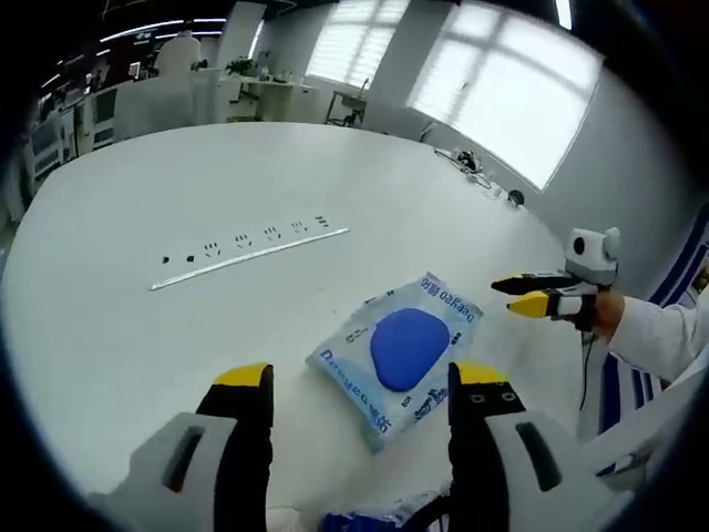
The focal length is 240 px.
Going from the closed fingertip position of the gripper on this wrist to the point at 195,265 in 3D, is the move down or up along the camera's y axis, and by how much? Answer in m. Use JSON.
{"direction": "up", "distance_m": 0.049}

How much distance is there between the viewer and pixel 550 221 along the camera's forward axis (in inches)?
61.66

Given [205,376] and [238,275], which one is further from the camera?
[238,275]

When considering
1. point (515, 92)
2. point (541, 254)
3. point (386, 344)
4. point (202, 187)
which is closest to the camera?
point (386, 344)

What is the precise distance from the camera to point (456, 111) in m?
1.886

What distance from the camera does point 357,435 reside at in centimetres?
16.1

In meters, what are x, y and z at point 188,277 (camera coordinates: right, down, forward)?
(-0.186, 0.015, 0.203)

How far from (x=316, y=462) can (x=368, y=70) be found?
3.587 metres

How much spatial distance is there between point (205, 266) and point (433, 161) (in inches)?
42.24

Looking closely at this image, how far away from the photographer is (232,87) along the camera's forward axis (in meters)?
1.811

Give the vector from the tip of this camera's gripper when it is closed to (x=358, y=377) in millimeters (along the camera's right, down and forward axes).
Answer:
(0, 49, 65)

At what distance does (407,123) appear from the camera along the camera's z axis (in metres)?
2.313

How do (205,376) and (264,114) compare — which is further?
(264,114)

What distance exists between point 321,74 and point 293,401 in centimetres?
430.9

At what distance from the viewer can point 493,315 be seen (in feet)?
1.117

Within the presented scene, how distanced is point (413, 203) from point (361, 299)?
0.339 meters

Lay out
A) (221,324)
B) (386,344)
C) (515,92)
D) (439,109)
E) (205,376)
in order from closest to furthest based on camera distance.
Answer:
(205,376), (221,324), (386,344), (515,92), (439,109)

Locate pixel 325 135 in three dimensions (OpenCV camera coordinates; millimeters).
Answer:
(-121, -434, 703)

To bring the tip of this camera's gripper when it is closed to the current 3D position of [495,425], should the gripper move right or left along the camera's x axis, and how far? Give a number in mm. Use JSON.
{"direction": "right", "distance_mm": 48}

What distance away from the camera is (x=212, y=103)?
608 mm

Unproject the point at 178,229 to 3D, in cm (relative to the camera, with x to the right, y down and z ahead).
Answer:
(-24.0, -4.5, 23.7)

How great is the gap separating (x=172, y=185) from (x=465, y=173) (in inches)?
50.86

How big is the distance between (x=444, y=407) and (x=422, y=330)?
92 mm

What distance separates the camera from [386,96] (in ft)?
7.652

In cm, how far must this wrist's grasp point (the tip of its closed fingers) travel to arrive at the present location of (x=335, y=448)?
10.5

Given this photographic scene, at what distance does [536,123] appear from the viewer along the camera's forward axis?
137.6cm

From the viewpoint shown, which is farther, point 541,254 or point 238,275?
point 541,254
